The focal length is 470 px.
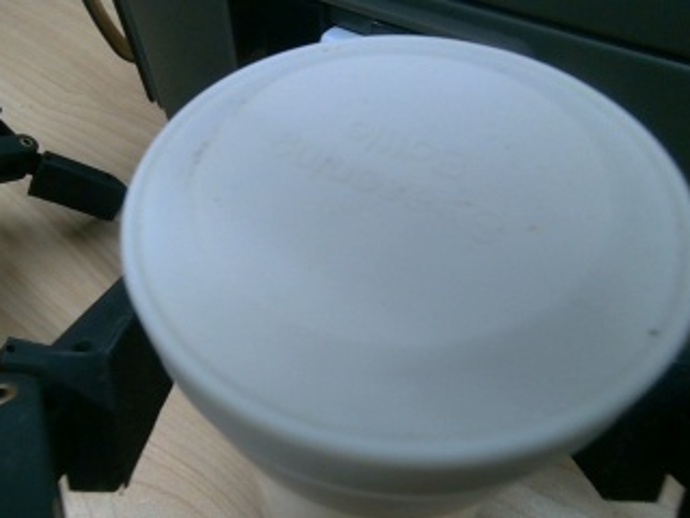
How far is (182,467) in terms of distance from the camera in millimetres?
150

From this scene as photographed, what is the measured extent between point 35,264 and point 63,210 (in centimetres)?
3.3

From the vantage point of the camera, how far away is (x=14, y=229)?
0.21m

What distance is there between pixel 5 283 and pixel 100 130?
0.11 metres

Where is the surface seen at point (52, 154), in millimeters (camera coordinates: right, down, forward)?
(-124, -44, 187)

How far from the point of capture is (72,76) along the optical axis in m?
0.28

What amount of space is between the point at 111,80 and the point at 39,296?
161mm

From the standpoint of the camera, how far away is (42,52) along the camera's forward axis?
302 mm

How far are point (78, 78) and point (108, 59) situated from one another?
26 mm

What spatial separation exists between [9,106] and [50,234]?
0.12 meters

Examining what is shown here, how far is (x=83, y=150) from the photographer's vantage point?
0.25 m

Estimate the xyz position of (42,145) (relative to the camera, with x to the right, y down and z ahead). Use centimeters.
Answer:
(-17.1, -6.4, 24.7)

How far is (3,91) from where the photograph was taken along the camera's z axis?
10.88 inches

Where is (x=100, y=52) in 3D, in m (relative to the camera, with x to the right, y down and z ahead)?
(-0.166, -0.140, 0.302)

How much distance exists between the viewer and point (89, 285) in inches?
7.55

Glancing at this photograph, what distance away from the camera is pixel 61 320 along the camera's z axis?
18.2 cm

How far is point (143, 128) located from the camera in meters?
0.26
